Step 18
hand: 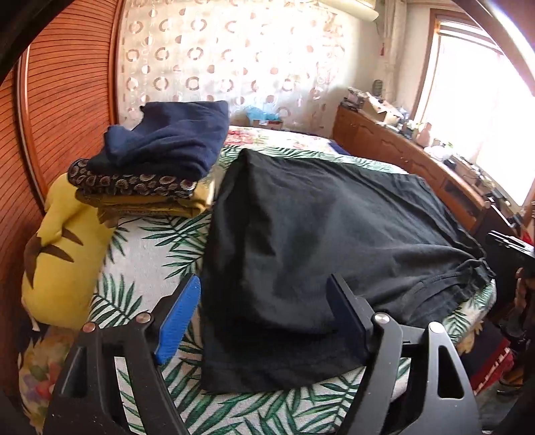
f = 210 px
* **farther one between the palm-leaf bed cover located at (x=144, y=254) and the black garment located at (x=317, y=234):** The black garment.
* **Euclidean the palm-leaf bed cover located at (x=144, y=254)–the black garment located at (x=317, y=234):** 18.2 cm.
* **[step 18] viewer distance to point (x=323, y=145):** 135.0 cm.
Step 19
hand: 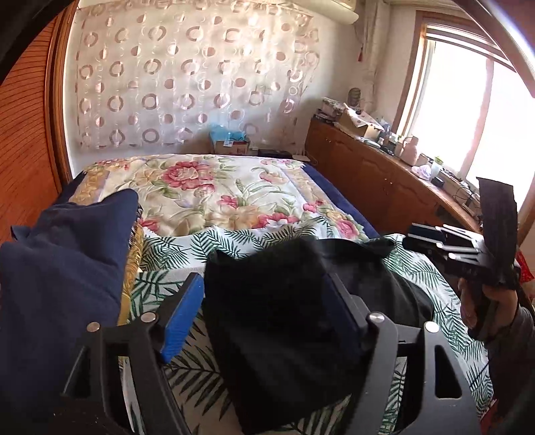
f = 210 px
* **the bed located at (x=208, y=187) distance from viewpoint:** 86.7 cm.
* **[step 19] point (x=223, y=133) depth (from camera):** 159.5 cm.
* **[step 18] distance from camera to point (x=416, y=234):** 26.3 cm.
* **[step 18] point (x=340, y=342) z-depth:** 13.6 cm.
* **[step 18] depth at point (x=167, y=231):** 20.8 cm.
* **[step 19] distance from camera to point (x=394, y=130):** 138.7 cm.
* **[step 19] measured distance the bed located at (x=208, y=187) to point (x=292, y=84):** 139.0 cm.
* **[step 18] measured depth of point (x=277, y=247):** 19.0 cm.
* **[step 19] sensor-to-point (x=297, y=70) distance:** 146.0 cm.
